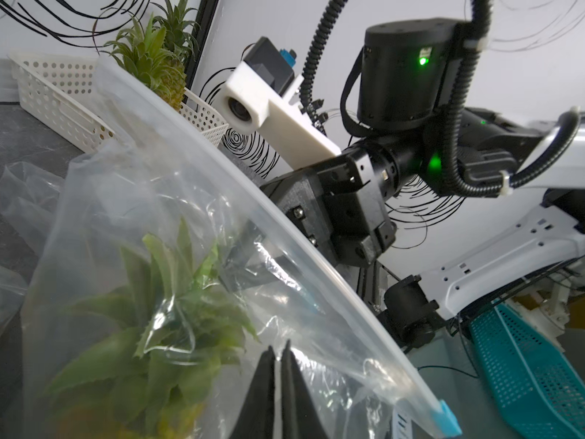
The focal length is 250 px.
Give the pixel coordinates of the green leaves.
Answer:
(163, 322)

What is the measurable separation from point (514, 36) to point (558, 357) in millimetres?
810

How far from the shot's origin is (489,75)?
0.548m

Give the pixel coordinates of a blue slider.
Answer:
[449, 418]

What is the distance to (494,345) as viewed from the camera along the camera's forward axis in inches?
26.16

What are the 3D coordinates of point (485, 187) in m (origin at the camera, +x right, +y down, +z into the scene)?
(0.155, -0.024, 0.210)

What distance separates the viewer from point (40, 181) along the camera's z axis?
0.264 m

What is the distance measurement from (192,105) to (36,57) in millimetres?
311

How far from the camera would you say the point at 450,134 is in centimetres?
17.9

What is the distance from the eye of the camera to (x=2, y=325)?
15.7 centimetres

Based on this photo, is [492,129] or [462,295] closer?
[492,129]

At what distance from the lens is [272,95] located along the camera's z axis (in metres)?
0.151

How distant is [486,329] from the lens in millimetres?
707

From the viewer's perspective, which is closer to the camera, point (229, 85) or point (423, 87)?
point (229, 85)

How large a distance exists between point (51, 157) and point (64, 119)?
0.065 metres

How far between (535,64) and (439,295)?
0.488 metres

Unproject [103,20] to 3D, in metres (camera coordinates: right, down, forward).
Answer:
(-0.383, -0.376, 0.472)

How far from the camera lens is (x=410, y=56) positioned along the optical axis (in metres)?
0.163

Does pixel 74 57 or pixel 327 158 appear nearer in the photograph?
pixel 327 158
